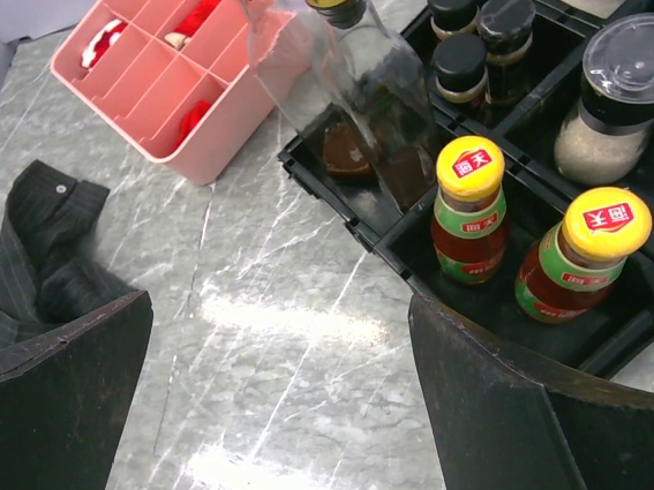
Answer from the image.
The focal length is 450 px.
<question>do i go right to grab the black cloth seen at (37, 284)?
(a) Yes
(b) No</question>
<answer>b</answer>
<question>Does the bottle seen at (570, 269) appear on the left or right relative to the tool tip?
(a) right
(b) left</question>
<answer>a</answer>
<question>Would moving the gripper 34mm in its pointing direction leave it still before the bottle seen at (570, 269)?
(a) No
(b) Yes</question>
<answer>b</answer>
